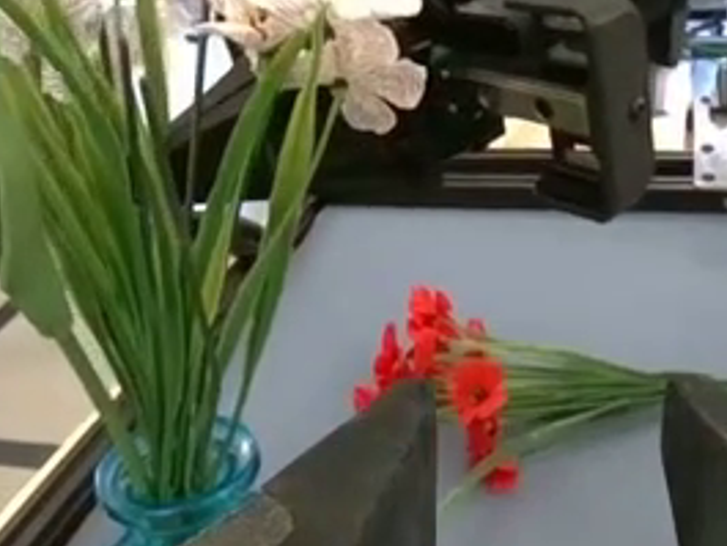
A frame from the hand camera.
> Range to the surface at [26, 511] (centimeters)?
Around 42 centimeters.
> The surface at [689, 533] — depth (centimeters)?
Around 9 centimeters.
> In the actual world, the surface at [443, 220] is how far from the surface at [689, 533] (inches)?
Around 23 inches.
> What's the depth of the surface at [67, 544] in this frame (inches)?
Around 17 inches.
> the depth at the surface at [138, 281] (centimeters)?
Around 22 centimeters.
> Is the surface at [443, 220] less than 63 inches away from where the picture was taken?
Yes.
